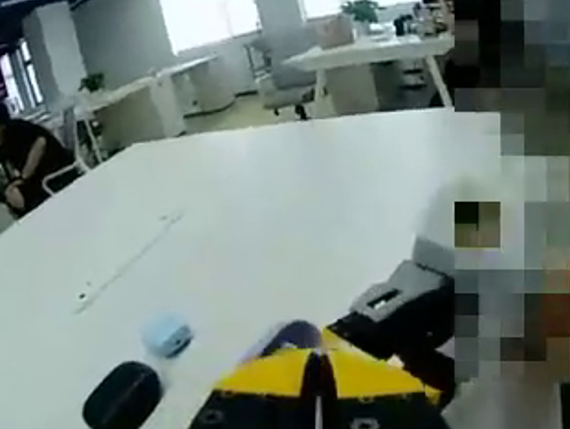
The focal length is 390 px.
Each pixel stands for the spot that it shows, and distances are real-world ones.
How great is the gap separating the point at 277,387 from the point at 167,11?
5729mm

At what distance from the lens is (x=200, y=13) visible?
4.651m

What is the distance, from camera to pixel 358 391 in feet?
0.293

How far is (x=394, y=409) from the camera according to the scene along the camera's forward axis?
0.263 ft

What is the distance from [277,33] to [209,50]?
1.033 m

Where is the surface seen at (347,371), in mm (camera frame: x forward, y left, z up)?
(100, -16, -44)

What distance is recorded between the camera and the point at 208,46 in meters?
4.855

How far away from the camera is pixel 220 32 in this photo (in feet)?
15.446

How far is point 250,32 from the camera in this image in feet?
15.120

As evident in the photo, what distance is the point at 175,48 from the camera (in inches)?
196.40

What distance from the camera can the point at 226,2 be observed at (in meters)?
4.490

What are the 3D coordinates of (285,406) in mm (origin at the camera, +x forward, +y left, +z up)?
(86, 1, -47)

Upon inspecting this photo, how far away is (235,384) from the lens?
0.096 m

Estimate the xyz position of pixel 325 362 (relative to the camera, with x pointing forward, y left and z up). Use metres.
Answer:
(0.110, -0.011, -0.045)

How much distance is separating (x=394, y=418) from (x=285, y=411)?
0.025 m
